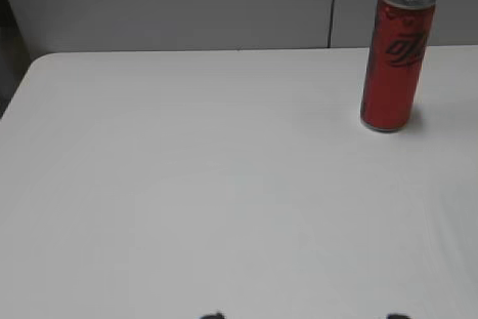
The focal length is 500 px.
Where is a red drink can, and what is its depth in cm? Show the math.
Pixel: (404, 8)
Opposite edges: (370, 53), (421, 62)
Apparent size = √((421 − 370)² + (62 − 53)²) = 52 px
Real size ≈ 5.1 cm
Depth = focal length × real size / apparent size = 500 × 5.1 / 52 = 49.0 cm
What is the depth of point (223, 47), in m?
0.654
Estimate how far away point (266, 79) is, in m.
0.615
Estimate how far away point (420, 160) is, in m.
0.522
